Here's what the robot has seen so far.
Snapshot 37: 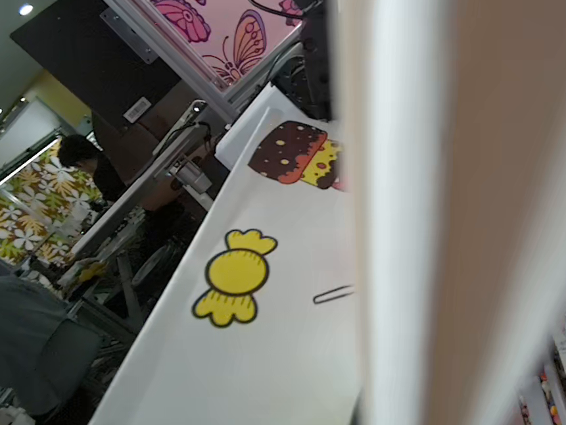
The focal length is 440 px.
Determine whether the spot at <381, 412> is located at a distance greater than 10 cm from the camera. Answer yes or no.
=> no
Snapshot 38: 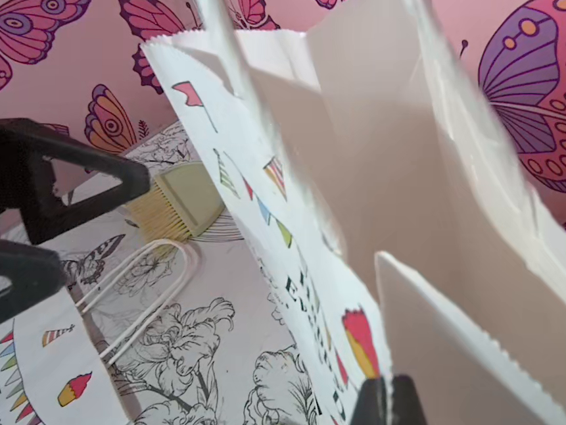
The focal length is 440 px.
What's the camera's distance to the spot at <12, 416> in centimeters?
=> 43.9
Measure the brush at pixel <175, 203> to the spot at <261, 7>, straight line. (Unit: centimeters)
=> 26.5
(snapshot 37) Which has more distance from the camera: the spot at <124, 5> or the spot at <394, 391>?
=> spot at <124, 5>
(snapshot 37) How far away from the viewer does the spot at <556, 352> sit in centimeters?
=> 45.9
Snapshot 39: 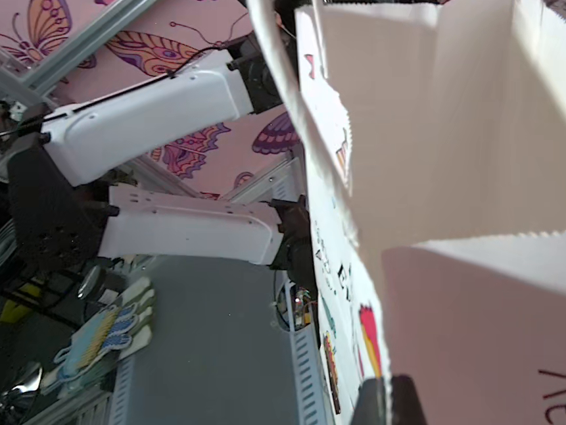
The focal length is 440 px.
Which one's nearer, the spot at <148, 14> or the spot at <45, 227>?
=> spot at <45, 227>
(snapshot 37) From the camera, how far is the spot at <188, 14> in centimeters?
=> 74.3
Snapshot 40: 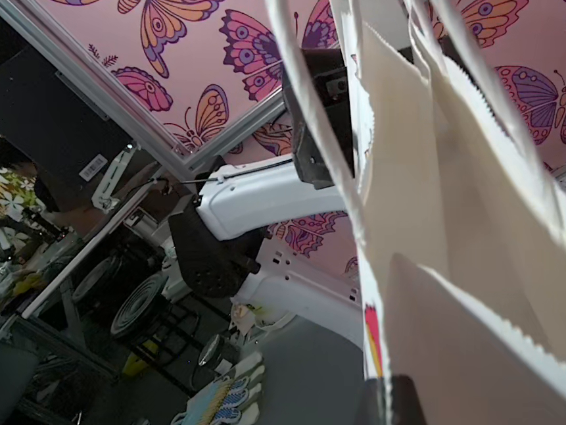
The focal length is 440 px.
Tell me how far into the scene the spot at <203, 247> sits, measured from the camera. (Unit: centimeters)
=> 50.1
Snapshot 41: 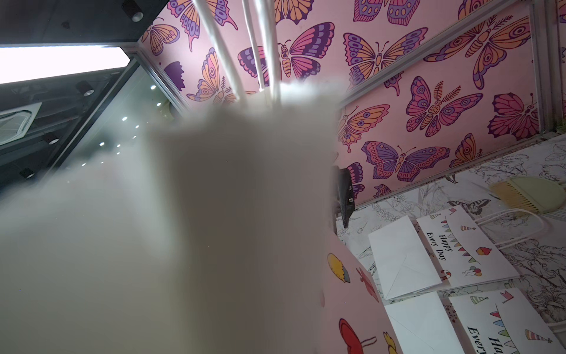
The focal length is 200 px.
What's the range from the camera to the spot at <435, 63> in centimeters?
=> 59.2
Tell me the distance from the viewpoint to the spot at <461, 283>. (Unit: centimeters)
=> 45.2
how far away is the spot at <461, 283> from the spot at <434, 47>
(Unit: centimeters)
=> 57.6
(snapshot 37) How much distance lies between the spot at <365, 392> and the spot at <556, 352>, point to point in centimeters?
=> 48.1
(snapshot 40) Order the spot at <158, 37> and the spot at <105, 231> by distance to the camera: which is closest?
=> spot at <158, 37>
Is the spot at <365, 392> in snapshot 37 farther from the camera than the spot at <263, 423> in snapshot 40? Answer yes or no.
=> no
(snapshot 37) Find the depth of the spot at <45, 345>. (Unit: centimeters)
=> 249.7
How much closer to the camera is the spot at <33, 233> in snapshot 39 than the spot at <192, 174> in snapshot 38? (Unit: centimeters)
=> 10.0
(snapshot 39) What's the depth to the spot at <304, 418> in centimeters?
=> 62.1
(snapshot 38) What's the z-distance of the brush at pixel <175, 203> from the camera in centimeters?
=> 54.0
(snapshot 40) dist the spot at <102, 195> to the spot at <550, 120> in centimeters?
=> 85.7
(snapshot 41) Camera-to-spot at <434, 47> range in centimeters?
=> 55.9
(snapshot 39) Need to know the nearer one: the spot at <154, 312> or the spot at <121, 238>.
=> spot at <121, 238>
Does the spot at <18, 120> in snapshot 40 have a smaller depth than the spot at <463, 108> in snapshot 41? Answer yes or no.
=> no
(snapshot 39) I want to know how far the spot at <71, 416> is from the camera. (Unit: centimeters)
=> 94.1
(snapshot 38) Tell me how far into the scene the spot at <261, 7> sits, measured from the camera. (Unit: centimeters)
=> 59.3
